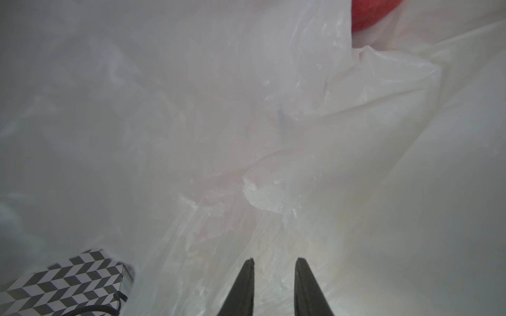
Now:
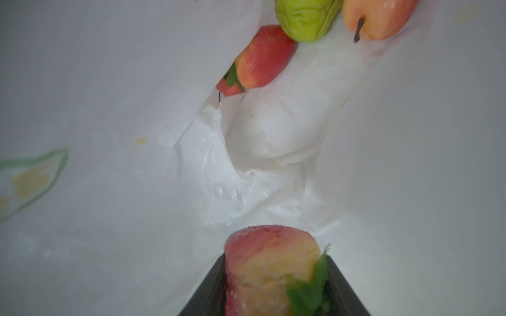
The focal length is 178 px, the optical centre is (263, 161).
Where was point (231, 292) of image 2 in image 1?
moved
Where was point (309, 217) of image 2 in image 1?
[428, 135]
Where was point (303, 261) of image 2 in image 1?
moved
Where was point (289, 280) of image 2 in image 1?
moved
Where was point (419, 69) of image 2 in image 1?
out of view
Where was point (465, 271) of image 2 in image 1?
out of view
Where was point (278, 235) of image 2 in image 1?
moved
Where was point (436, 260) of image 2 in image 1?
out of view
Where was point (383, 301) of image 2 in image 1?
out of view
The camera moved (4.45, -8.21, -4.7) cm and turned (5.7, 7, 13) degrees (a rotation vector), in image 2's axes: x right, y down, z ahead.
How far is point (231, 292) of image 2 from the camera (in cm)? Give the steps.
Match in image 1: it moved, so can't triangulate
Estimated depth ≈ 7.7 cm
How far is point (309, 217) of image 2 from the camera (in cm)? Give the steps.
Match in image 1: (428, 135)
Lens distortion: small
With the camera's turn undone = (428, 135) rotated by (-5.7, -7, -13) degrees = (382, 124)
Disparity in y = 124 - 217 = -93 px
Pixels from centre = 124 - 161 = -37 px
Depth = (focal length · move down - pixels from centre · move ahead) / disparity = (178 · (-8.21) - (-37) · (-4.7)) / (-93) = (-1461.38 - 173.9) / (-93) = -1635.28 / (-93) = 17.6 cm
